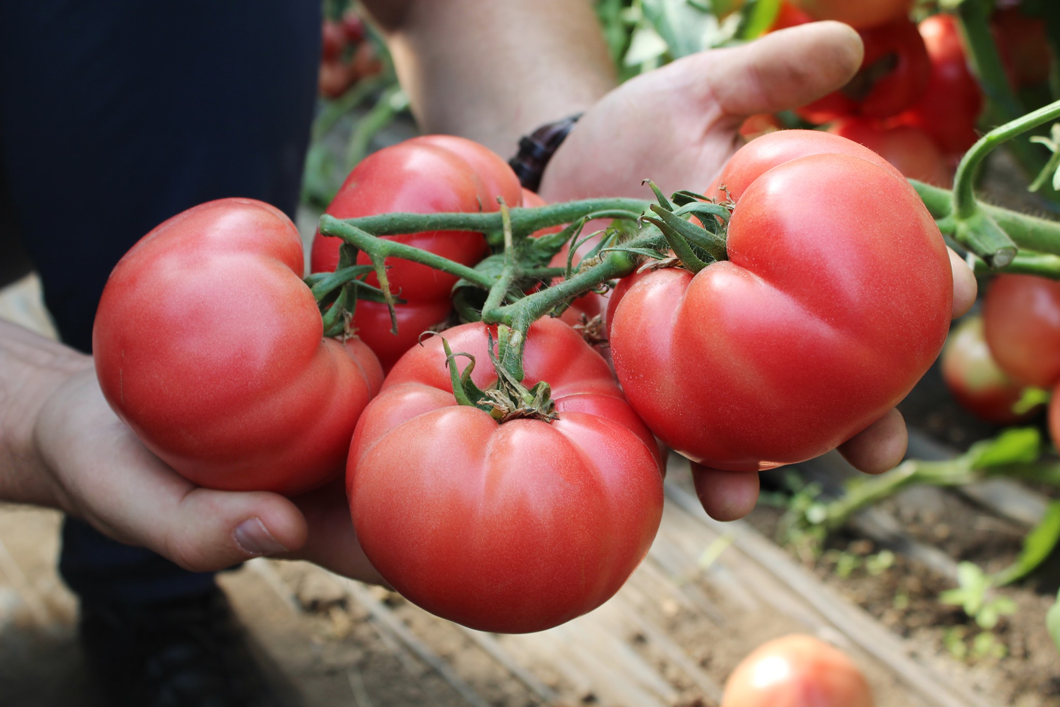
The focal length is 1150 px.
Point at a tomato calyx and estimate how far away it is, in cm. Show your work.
Pixel: (500, 392)
Endpoints: (445, 361), (559, 418)
Apparent size = √((559 - 445)² + (418 - 361)²) = 127 px
Real size ≈ 3.4 cm
Depth = focal length · real size / apparent size = 1150 · 3.4 / 127 = 30.8 cm
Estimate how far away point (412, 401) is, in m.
0.316
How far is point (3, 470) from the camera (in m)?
0.417
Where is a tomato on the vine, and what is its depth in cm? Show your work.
Pixel: (788, 312)
Endpoints: (660, 436), (915, 191)
Apparent size = √((915 - 660)² + (436 - 191)²) = 354 px
Real size ≈ 9.0 cm
Depth = focal length · real size / apparent size = 1150 · 9.0 / 354 = 29.2 cm
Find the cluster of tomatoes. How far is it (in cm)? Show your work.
Pixel: (583, 429)
Endpoints: (113, 404), (945, 328)
Apparent size = √((945 - 113)² + (404 - 328)²) = 835 px
Real size ≈ 22.1 cm
Depth = focal length · real size / apparent size = 1150 · 22.1 / 835 = 30.4 cm
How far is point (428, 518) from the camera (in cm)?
29.4
